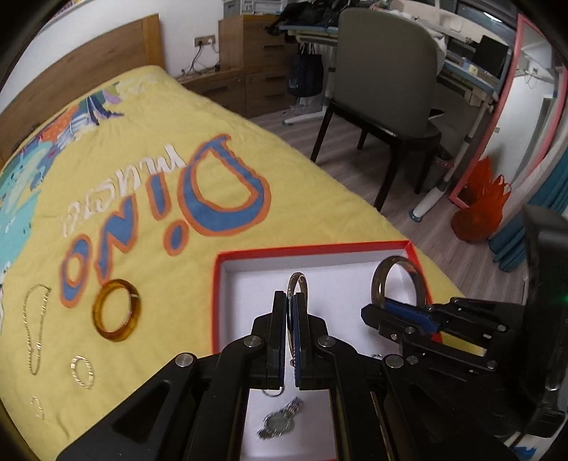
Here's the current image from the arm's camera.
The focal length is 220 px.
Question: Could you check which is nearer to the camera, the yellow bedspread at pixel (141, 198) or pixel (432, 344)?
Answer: Pixel (432, 344)

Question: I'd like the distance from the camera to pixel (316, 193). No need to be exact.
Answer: 0.31 metres

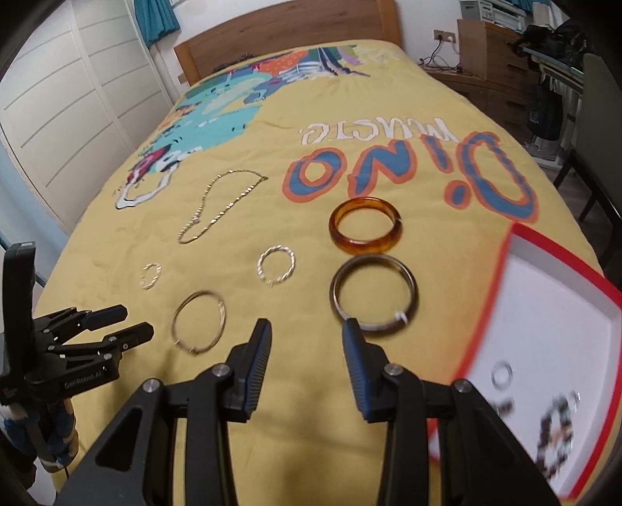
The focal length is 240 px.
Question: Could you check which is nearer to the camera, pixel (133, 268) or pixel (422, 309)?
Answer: Pixel (422, 309)

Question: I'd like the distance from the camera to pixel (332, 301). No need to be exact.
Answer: 0.20 metres

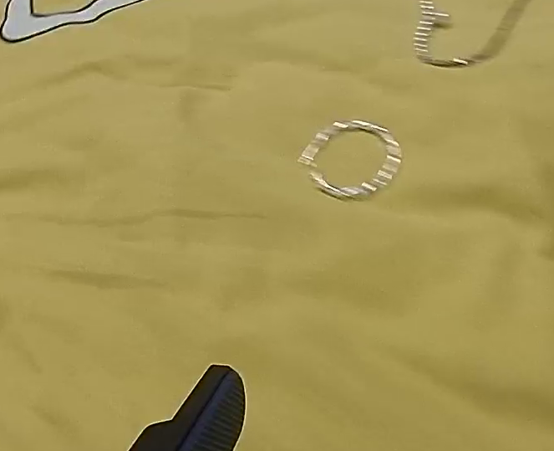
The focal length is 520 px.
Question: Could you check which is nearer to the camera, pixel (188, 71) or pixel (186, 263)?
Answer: Pixel (186, 263)

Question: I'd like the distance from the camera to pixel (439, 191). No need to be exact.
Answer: 0.20 metres

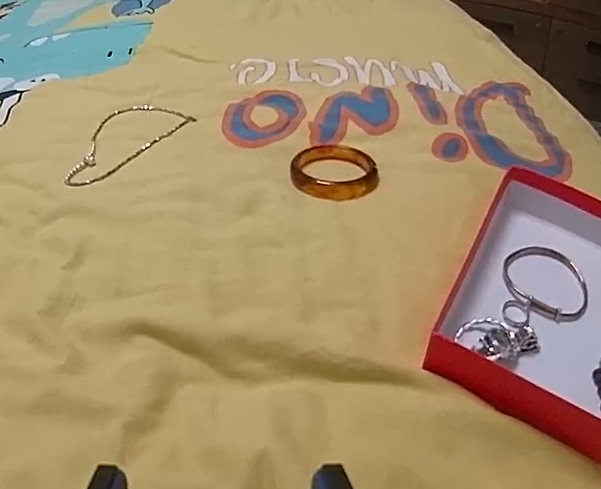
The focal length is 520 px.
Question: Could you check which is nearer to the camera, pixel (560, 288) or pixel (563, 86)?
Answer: Pixel (560, 288)

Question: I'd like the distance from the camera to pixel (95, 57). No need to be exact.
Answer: 0.70 metres

